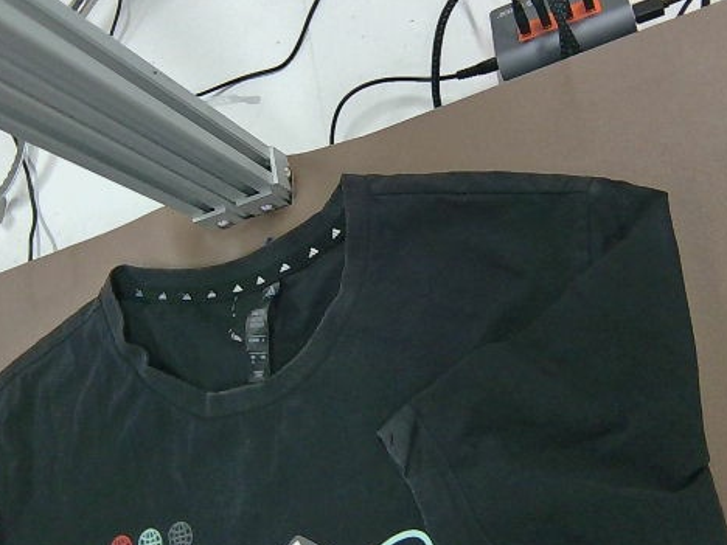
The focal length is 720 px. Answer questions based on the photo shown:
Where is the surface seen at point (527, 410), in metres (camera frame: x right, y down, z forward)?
(0.082, 0.069, 0.355)

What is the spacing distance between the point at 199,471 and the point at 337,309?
0.429ft

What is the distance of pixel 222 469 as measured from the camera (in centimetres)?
43.3

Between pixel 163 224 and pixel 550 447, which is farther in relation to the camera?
pixel 163 224

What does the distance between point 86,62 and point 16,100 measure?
0.04 meters

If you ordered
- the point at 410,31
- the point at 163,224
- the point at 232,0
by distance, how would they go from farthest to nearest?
the point at 232,0 > the point at 410,31 > the point at 163,224

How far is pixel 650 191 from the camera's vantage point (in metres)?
0.36

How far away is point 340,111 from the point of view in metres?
0.59

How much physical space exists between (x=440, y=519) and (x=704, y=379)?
144mm

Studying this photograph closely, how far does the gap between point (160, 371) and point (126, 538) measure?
4.08 inches

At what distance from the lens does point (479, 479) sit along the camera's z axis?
35.5 centimetres

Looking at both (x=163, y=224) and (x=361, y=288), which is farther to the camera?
(x=163, y=224)

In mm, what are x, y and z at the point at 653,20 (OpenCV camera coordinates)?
(196, -171, 478)

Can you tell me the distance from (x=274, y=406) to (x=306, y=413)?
0.02 m

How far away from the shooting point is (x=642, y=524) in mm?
307

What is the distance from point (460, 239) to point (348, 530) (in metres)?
0.17

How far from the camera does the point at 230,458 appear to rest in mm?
432

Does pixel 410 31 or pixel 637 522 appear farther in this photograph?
pixel 410 31

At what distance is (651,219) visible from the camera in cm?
35.2

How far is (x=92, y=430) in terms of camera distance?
48.1 centimetres

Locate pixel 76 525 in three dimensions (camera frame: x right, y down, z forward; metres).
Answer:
(-0.184, 0.163, 0.470)

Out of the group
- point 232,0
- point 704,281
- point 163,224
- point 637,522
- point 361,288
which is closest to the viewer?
point 637,522

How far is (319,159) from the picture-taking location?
451mm
